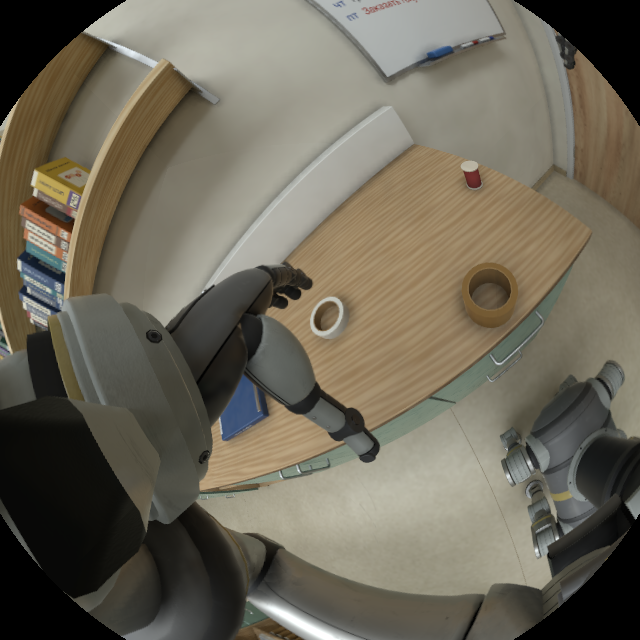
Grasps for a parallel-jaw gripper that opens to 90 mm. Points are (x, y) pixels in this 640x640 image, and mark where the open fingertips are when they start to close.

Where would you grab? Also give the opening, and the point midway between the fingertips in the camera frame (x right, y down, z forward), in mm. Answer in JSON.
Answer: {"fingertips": [[460, 177], [484, 174]], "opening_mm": 63, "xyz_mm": [351, -331, 359]}

